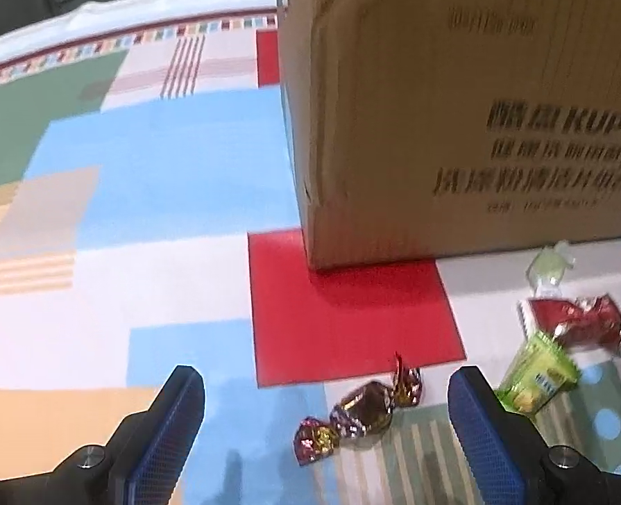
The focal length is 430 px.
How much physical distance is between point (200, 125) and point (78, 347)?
0.581 ft

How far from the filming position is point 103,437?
16.0 centimetres

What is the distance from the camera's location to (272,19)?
416 mm

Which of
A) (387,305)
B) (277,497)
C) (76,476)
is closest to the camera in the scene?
(76,476)

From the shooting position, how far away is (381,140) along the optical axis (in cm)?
14.9

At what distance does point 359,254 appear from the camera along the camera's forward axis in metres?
0.201

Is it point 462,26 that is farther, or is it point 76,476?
point 462,26

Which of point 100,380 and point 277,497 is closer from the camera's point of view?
point 277,497

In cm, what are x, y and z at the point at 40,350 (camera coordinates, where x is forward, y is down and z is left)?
(18.4, 4.9, 13.9)

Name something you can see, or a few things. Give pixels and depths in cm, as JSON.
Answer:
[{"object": "green packet", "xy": [540, 381], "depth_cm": 16.1}, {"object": "red packet", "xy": [581, 321], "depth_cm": 17.5}, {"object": "pale green candy", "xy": [550, 266], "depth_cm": 20.5}, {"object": "open cardboard box", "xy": [477, 89], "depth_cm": 13.4}, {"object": "tablecloth", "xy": [68, 221], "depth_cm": 23.6}, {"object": "foil-wrapped candy", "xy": [363, 408], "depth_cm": 15.2}]

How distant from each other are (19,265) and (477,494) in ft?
0.891

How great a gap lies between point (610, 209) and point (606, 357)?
83mm

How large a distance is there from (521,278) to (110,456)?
210mm

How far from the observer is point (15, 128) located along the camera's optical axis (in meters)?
0.308

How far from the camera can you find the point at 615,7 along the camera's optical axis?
10.5 cm

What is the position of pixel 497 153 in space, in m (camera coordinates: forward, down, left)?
(0.159, -0.041, -0.076)

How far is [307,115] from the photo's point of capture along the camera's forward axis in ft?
0.478

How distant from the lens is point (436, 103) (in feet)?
0.454
